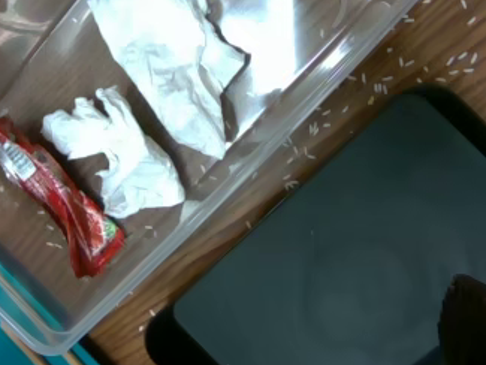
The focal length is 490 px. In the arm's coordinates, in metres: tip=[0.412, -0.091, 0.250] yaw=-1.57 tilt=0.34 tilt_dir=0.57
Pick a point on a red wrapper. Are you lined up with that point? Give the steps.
Red wrapper: pixel (33, 169)
Spot straight below the gripper: (266, 144)
Gap right in the image ≈ -0.177 m
Gap up in the image ≈ -0.039 m
Image right, in the arm's axes = (cos(yaw), sin(yaw)) = (cos(-1.57), sin(-1.57)) = (0.001, -1.000)
Image up, in the arm's axes = (-sin(yaw), cos(yaw)) = (1.000, 0.001)
Move = gap right * image right + gap up * image up = -0.177 * (0.001, -1.000) + (-0.039) * (1.000, 0.001) = (-0.039, 0.177) m
Target = tip + move = (0.412, -0.091) + (-0.039, 0.177) = (0.373, 0.086) m
Length of the move = sqrt((-0.039)^2 + 0.177^2) = 0.181 m
Lined up (within 0.02 m)? 0.181 >= 0.02, so no
